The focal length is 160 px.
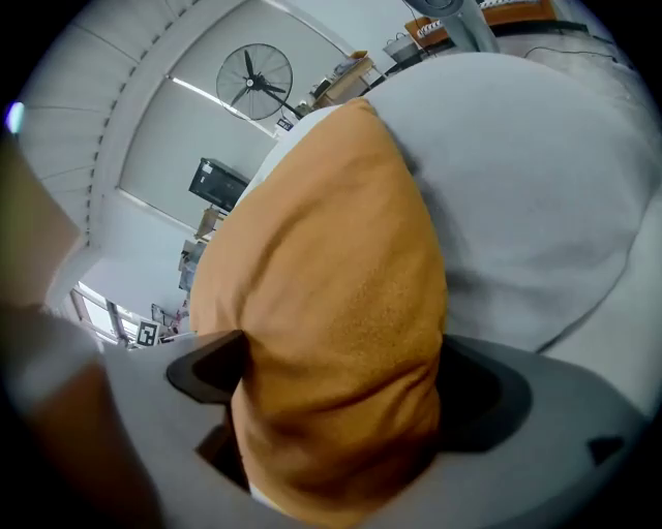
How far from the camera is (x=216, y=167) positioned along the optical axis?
1228mm

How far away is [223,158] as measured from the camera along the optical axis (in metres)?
1.629

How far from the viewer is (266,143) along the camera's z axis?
1.746 m

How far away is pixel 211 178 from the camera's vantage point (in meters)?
1.258

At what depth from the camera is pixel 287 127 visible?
1623 millimetres

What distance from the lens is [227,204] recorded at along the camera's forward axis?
4.805ft

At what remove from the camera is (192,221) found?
6.071 feet

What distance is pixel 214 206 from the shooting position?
1628 millimetres

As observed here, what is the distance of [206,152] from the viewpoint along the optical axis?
1480 mm
